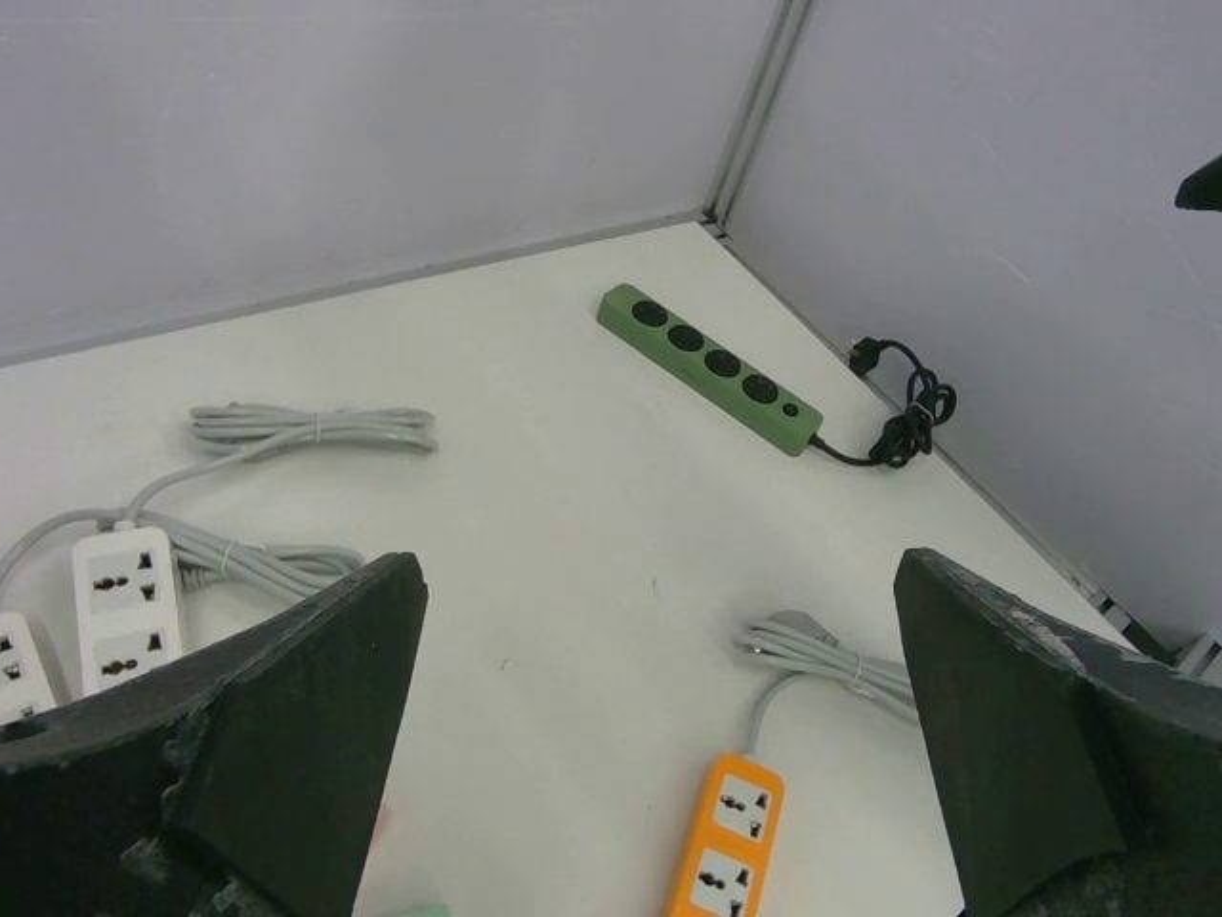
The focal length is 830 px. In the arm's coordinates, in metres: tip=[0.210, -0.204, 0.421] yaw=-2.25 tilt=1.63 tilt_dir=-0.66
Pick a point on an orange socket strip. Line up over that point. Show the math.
Orange socket strip: at (720, 877)
Where the gripper would land: below the image
Offset right in the image ≈ 0.137 m
Offset up in the image ≈ 0.064 m
Image right, in the arm's axes = (cos(yaw), sin(yaw)) = (cos(-2.25), sin(-2.25)) = (-0.628, -0.778)
Image up, in the arm's axes = (-sin(yaw), cos(yaw)) = (0.778, -0.628)
Move = offset right * image right + offset up * image up = 0.137 * (-0.628, -0.778) + 0.064 * (0.778, -0.628) = (-0.036, -0.147) m
Goal = tip + move = (0.210, -0.204) + (-0.036, -0.147) = (0.174, -0.351) m
Length of the move = sqrt((-0.036)^2 + (-0.147)^2) = 0.151 m
Lined up to begin with (within 0.02 m)? 0.151 >= 0.02, so no
